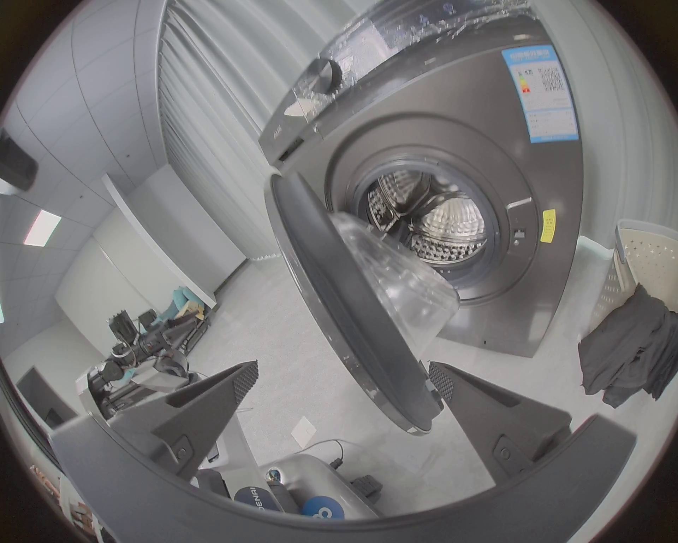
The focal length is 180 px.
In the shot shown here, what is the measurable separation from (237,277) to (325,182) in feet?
11.272

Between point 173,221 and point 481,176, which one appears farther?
point 173,221

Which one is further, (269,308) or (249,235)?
(249,235)

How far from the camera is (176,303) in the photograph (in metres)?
2.197

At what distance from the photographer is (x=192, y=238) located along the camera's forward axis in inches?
107.87

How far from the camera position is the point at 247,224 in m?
2.272

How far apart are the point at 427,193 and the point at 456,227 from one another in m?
0.145

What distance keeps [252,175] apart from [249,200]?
1.308 feet

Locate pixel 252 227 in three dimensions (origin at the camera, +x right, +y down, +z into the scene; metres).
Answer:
(-1.146, -0.580, 2.237)

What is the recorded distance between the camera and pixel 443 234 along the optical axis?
56.1 cm

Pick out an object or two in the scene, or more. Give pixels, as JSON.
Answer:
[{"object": "basket", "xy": [649, 255]}]

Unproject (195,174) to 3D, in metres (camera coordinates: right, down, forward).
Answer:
(-2.092, -1.407, 2.033)

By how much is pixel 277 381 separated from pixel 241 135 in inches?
67.52

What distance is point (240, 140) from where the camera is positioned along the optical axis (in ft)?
3.801

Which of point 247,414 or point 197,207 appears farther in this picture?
point 197,207

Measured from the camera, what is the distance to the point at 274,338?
121.8 centimetres

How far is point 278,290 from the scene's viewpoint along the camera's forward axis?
1.761 meters

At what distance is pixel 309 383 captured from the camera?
78.9 centimetres
